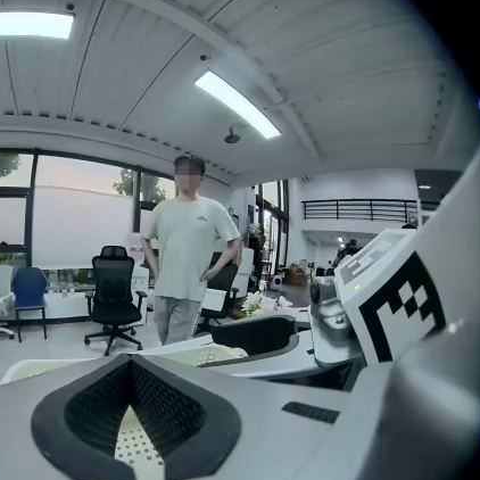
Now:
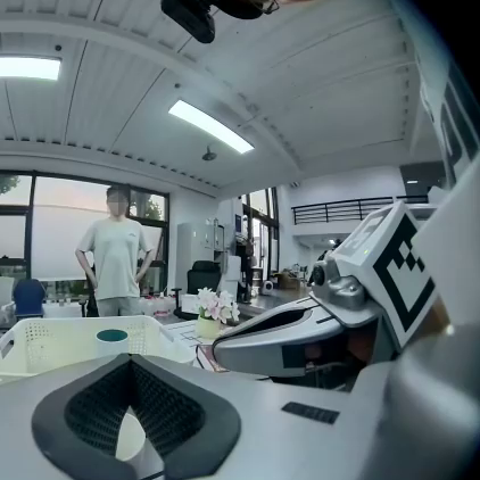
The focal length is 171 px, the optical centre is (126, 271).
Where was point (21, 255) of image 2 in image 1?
[20, 241]
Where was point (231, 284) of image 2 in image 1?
[242, 278]
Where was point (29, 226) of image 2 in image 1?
[29, 210]
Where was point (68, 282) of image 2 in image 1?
[72, 271]
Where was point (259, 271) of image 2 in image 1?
[268, 265]
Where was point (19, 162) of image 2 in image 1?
[20, 139]
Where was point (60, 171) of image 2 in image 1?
[65, 149]
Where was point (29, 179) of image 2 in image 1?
[30, 157]
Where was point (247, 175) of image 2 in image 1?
[264, 164]
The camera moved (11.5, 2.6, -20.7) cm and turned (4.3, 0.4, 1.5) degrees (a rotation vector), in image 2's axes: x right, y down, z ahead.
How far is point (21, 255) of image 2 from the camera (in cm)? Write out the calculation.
Match in image 1: (20, 241)
Lens distortion: too large to triangulate
Estimated depth ≈ 250.2 cm
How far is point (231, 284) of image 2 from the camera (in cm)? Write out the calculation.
Match in image 1: (242, 278)
Lens distortion: too large to triangulate
Estimated depth ≈ 319.4 cm
